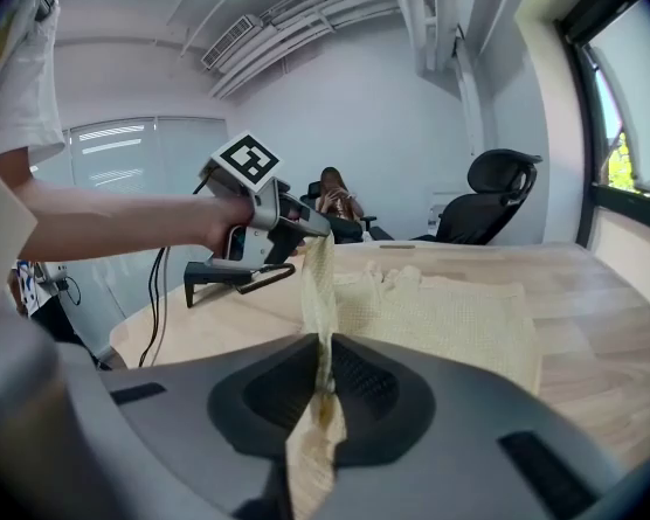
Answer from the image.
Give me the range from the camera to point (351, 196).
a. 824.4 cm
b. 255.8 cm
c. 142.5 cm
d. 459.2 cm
c
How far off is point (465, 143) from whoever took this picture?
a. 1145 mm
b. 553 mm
a
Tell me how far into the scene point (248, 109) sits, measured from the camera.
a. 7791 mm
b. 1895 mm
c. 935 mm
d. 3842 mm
b
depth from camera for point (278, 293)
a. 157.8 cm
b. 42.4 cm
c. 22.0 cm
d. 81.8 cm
b
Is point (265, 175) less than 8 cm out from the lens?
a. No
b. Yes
a
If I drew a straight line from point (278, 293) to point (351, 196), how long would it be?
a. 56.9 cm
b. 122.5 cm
b
